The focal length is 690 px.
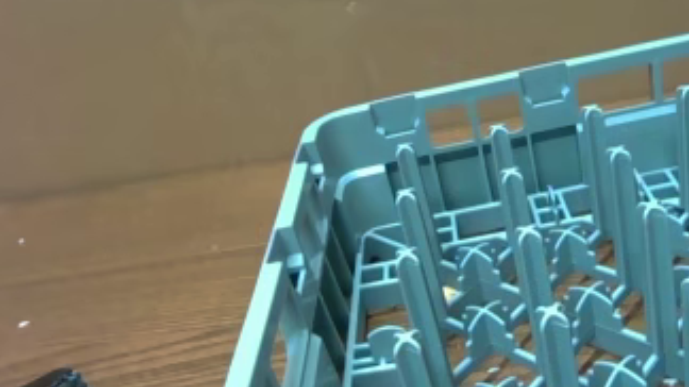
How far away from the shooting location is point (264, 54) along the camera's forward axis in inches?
24.79

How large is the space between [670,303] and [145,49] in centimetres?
51.8

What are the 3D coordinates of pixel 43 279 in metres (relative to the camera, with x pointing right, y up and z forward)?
(-0.240, -0.068, 0.588)

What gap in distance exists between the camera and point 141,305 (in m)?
0.51

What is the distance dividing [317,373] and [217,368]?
0.13 m

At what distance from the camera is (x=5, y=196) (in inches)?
30.66

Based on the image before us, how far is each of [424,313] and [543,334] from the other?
81 millimetres

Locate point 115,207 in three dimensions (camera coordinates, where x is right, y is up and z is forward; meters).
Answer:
(-0.214, -0.012, 0.684)

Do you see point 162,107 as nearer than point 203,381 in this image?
No

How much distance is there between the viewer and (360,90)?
0.63m

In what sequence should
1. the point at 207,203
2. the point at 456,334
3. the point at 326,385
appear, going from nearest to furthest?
1. the point at 326,385
2. the point at 456,334
3. the point at 207,203

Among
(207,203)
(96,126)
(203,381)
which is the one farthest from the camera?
(96,126)

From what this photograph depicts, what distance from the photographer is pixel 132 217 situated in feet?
2.14

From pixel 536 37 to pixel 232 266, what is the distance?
1.023 ft

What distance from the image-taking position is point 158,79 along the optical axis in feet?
2.18

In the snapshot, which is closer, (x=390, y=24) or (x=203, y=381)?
(x=203, y=381)

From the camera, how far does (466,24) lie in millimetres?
578

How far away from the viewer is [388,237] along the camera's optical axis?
0.46 metres

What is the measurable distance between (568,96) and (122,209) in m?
0.44

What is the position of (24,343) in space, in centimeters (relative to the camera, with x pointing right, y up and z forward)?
(-21.9, -10.3, 50.8)

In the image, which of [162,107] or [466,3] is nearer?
[466,3]

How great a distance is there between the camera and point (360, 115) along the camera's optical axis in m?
0.43

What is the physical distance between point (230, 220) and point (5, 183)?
1.047 ft
